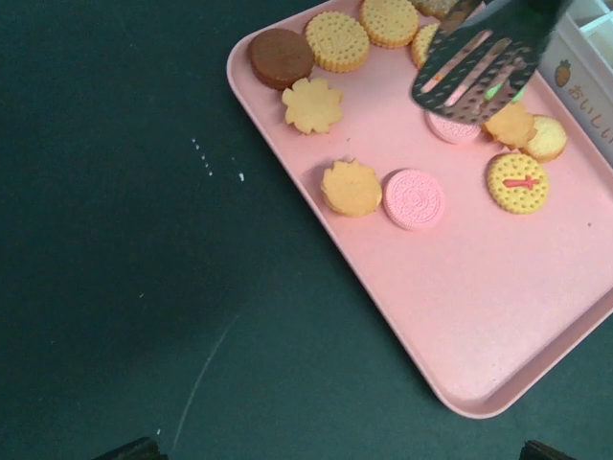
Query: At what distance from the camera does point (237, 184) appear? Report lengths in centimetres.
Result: 28.5cm
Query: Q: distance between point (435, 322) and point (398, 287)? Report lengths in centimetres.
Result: 3.4cm
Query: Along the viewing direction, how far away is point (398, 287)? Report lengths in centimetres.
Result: 27.6cm
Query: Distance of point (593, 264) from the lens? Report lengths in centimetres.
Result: 29.5cm
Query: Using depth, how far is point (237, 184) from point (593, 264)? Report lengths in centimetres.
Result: 26.8cm
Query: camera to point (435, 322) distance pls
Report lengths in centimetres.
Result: 27.2cm
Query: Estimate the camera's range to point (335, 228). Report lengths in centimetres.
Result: 28.1cm
